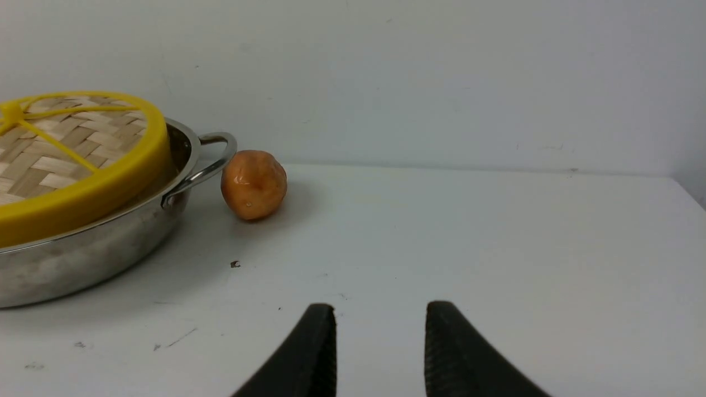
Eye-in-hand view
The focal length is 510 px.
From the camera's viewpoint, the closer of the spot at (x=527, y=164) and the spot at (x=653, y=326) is the spot at (x=653, y=326).
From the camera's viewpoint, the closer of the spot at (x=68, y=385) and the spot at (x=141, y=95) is the spot at (x=68, y=385).
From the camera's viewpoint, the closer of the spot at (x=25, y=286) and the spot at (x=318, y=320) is the spot at (x=318, y=320).
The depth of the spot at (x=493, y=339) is 34.3 cm.
